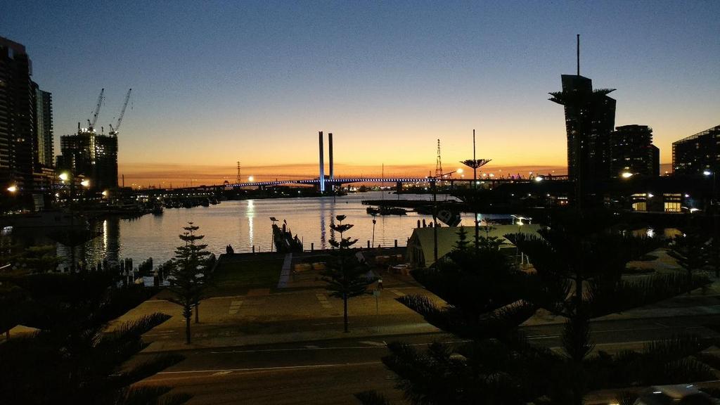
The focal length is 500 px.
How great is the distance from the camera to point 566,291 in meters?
6.11

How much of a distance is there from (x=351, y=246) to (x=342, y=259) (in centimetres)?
3880

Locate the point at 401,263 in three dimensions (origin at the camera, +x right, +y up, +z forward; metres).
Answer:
(2.64, -3.84, 31.73)

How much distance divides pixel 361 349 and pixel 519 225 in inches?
742

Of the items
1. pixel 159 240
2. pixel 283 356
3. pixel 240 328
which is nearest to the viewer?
pixel 283 356

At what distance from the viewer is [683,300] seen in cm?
2052

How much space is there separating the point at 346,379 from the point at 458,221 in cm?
2255

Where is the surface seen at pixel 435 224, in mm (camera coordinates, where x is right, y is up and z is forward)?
(3973, -1164, 26453)

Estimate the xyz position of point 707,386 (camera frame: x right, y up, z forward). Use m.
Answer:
(7.60, -4.02, 11.00)

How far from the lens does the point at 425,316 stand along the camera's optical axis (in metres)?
7.73

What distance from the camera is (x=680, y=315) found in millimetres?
18281

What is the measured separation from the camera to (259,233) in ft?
249

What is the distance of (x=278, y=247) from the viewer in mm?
49219

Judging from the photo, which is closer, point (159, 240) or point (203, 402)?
point (203, 402)

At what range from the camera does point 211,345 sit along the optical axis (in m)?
15.7

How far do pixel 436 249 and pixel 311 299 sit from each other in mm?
7677

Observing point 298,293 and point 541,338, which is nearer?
point 541,338

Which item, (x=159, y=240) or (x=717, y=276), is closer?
(x=717, y=276)

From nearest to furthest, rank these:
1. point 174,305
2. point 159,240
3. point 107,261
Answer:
point 174,305 → point 107,261 → point 159,240

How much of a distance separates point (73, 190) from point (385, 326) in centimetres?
1050

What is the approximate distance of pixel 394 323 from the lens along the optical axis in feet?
58.8

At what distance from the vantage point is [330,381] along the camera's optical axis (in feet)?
39.8

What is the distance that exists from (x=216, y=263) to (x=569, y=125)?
1160 inches
